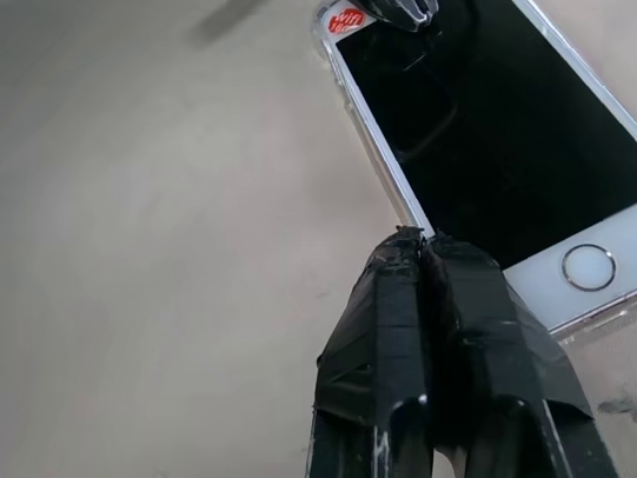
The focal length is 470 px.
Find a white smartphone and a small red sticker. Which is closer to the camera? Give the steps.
White smartphone: at (501, 146), depth ≈ 11.9 cm
Small red sticker: at (351, 18), depth ≈ 14.9 cm
Depths: 11.9 < 14.9
Closer to the camera: white smartphone
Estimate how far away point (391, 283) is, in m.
0.074
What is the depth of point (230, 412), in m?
0.116
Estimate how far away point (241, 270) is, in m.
0.130
